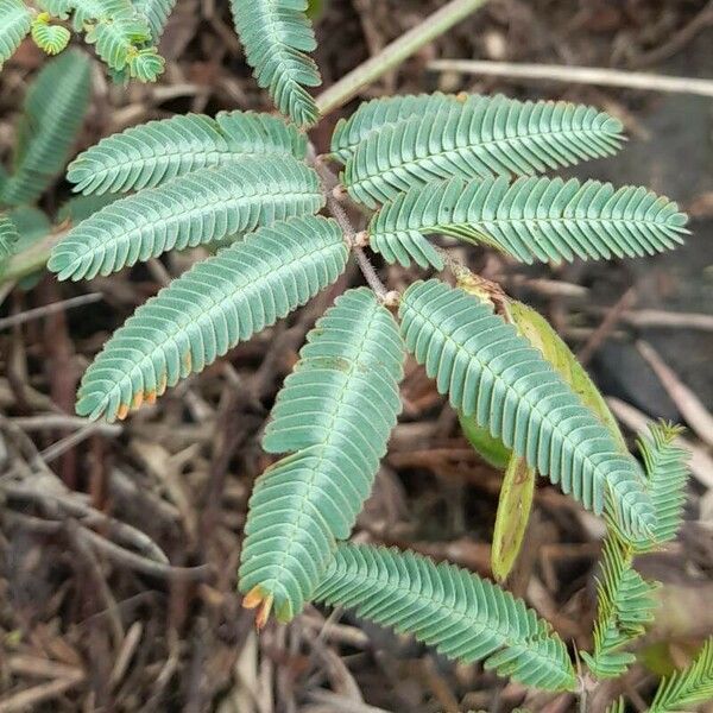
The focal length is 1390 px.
the green leaflet at (322,449) major axis length (metres) = 0.038
the green leaflet at (322,449) grasp width (metres) = 0.013
